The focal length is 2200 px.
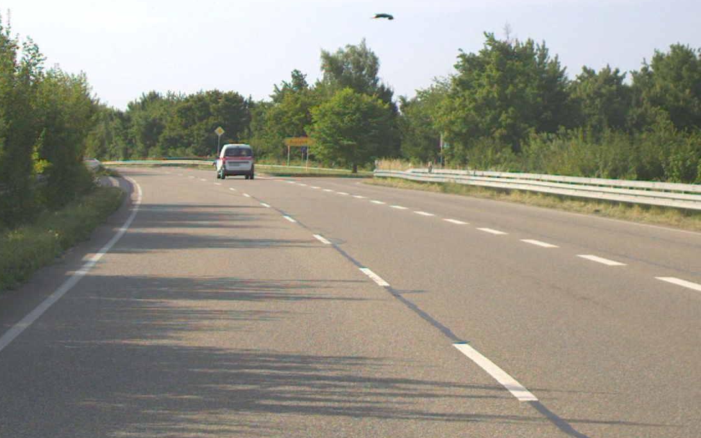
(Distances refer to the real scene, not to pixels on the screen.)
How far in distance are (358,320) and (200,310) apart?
204 cm

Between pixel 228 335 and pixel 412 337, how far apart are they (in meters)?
1.56

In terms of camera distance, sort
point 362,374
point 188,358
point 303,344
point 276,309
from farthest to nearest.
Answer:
point 276,309 > point 303,344 > point 188,358 > point 362,374

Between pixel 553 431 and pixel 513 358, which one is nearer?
pixel 553 431

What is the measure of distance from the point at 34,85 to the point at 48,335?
1927cm

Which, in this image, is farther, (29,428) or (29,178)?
(29,178)

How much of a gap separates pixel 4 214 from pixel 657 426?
19080 mm

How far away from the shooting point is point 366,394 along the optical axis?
14.3m

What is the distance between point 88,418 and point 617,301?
39.1ft

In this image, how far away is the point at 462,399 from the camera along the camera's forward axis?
1413cm

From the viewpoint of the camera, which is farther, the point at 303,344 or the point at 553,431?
the point at 303,344

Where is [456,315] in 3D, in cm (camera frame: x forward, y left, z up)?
(2113, -101, -92)

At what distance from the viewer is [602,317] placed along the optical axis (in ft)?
70.4

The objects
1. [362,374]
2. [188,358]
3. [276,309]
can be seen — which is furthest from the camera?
[276,309]

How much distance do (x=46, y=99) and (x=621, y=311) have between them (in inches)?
660

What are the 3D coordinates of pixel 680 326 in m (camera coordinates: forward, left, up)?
(20.42, -3.04, -0.98)

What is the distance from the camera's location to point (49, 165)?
4064cm

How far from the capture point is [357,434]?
12294 mm

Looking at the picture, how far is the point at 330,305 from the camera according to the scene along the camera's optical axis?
2248 centimetres

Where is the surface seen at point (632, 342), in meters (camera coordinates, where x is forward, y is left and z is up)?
(18.69, -2.38, -1.03)

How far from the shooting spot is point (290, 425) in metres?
12.6

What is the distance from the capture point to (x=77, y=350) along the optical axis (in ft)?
56.2

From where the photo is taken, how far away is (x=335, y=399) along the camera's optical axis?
14002 mm
